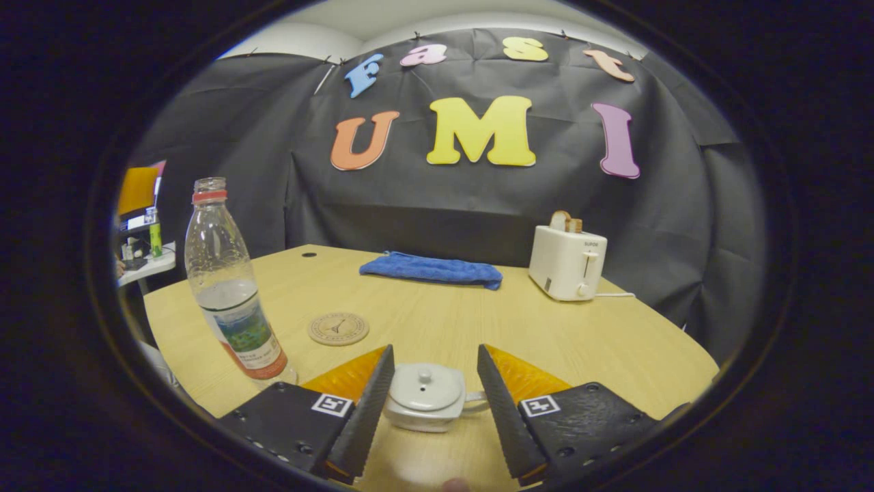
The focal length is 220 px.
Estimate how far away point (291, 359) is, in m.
0.187
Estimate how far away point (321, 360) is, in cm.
20.1
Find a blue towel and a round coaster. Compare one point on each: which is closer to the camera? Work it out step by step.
Blue towel: at (431, 270), depth ≈ 52.6 cm
Round coaster: at (339, 328), depth ≈ 27.3 cm
Depths: 27.3 < 52.6
Answer: round coaster
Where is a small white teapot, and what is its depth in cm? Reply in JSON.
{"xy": [427, 404], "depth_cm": 10.2}
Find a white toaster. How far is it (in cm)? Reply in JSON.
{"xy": [567, 263], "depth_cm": 39.4}
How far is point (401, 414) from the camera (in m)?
0.096
